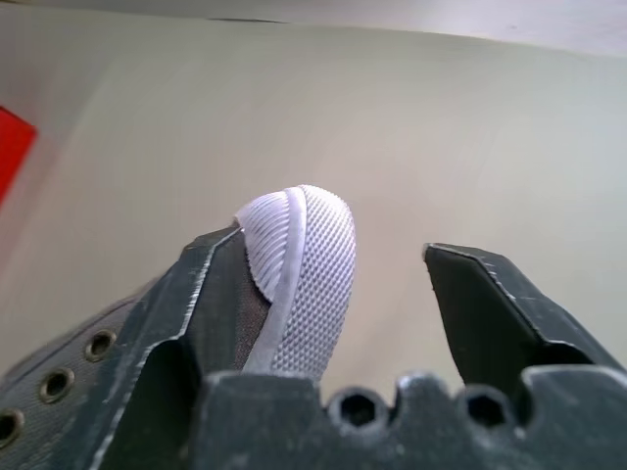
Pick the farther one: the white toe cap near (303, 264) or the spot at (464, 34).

the spot at (464, 34)

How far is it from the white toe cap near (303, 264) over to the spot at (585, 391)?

6.1 cm

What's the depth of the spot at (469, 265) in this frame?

7.8 cm

